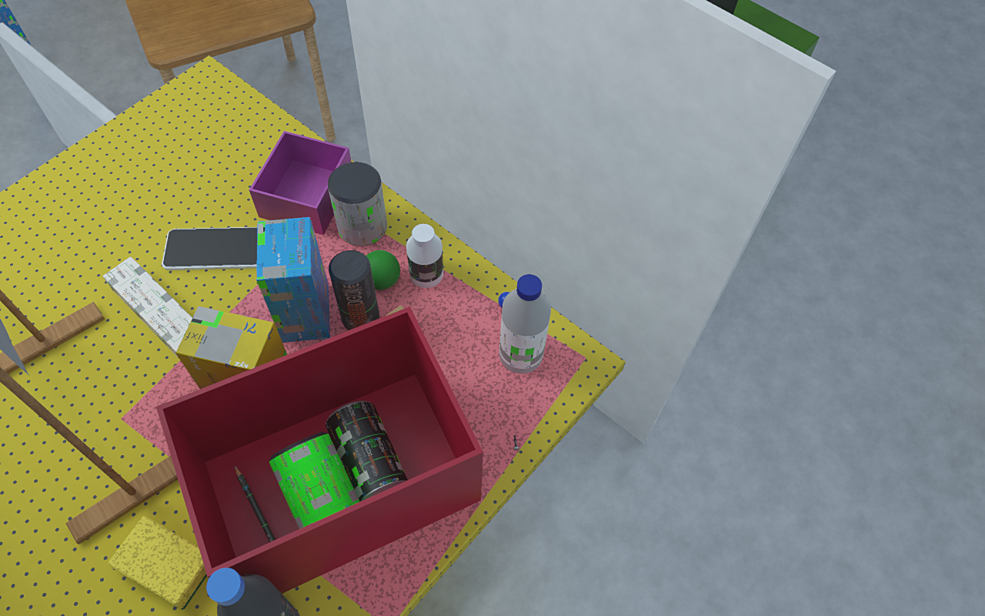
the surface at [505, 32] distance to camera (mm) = 1345
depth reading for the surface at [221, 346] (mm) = 935
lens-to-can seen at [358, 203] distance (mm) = 1120
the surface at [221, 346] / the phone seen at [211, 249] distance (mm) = 304
